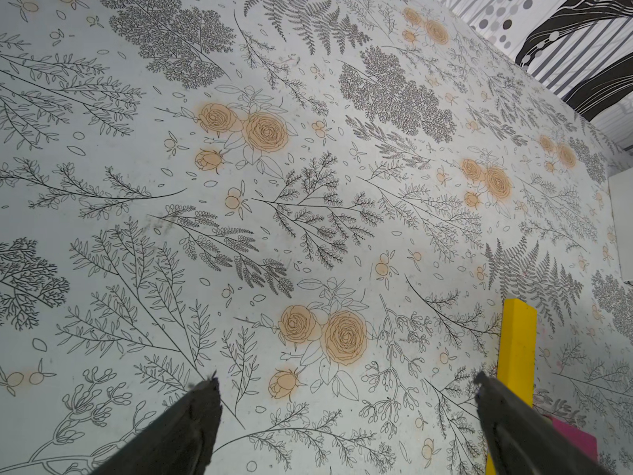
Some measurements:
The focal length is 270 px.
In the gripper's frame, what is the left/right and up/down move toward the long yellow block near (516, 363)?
6.5 inches to the right, then 4.8 inches down
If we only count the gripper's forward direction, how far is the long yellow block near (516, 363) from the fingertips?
4.3 inches
